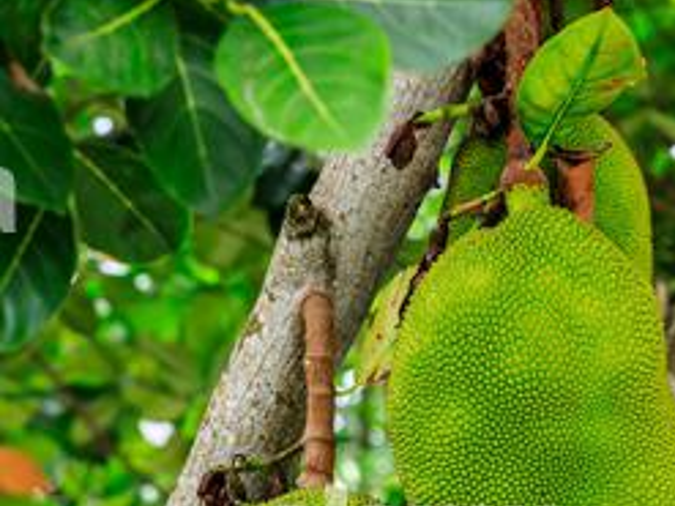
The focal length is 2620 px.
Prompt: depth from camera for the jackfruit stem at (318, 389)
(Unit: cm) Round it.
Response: 199 centimetres

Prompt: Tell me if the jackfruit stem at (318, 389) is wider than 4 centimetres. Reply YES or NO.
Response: NO

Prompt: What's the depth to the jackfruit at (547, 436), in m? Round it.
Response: 1.99 metres

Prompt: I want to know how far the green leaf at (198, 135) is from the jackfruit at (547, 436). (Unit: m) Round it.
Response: 0.44 metres

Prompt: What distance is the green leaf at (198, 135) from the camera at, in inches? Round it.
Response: 65 inches

